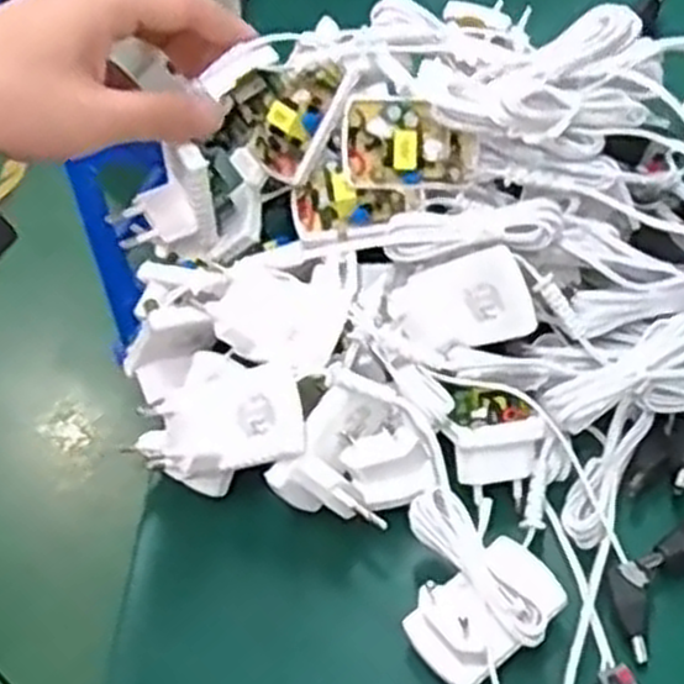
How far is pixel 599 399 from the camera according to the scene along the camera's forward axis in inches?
15.88

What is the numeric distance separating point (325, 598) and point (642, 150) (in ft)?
0.81

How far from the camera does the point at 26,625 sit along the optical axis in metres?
1.40

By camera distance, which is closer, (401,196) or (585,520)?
(585,520)

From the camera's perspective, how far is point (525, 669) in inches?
14.80

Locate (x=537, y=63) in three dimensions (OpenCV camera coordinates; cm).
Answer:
(8.3, -11.6, 42.7)

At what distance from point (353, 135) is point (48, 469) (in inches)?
45.01

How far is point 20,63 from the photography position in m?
0.41

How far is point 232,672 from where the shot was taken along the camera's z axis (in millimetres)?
406

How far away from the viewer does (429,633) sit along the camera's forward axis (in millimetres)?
377

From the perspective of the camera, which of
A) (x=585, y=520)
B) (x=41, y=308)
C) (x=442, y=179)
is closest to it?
(x=585, y=520)

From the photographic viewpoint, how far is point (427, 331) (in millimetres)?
431

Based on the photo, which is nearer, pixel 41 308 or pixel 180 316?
pixel 180 316

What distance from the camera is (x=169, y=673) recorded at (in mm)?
407

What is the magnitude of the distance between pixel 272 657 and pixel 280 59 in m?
0.27

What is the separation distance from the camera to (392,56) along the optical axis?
45.5 cm

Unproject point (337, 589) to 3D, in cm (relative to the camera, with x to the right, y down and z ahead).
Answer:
(-0.2, 10.7, 41.3)

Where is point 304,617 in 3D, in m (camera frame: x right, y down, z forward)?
(-0.016, 0.119, 0.411)

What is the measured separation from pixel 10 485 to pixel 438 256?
1.18 meters

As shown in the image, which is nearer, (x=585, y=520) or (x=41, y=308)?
(x=585, y=520)

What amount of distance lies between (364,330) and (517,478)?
0.09 meters

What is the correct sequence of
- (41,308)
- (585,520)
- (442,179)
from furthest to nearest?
1. (41,308)
2. (442,179)
3. (585,520)

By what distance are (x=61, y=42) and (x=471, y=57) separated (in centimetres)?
18.3
